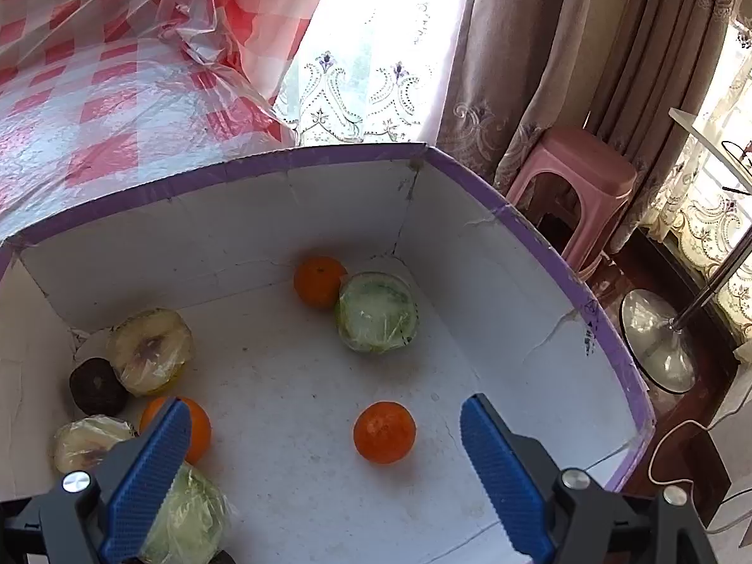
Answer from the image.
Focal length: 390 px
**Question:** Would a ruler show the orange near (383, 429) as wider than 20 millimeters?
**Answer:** yes

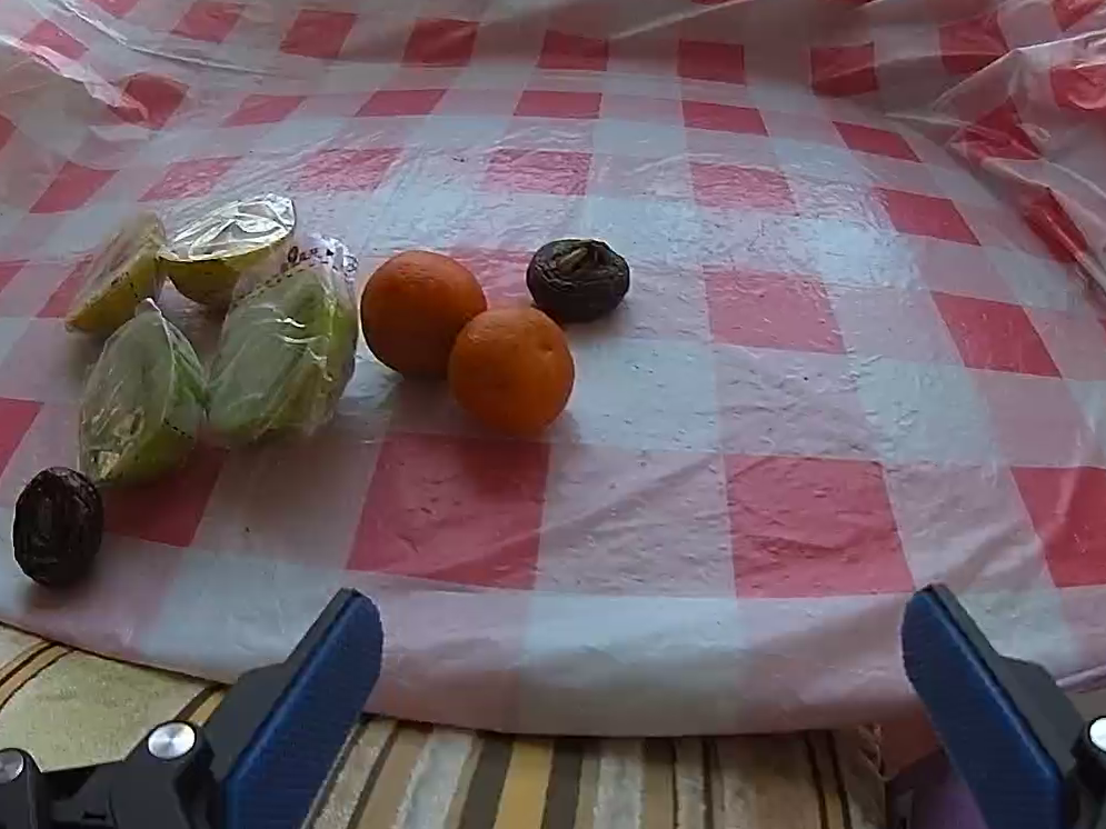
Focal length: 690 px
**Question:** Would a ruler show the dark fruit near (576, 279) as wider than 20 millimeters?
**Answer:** yes

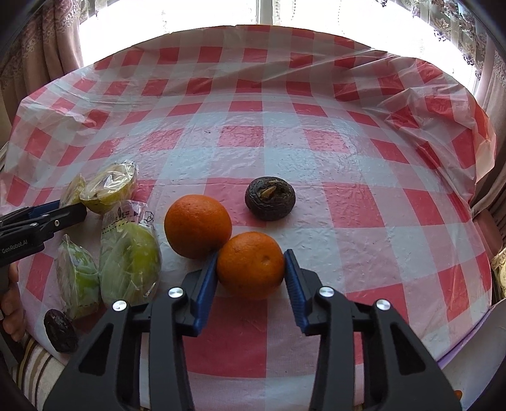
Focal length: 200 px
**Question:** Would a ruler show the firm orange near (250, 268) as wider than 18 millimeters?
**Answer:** yes

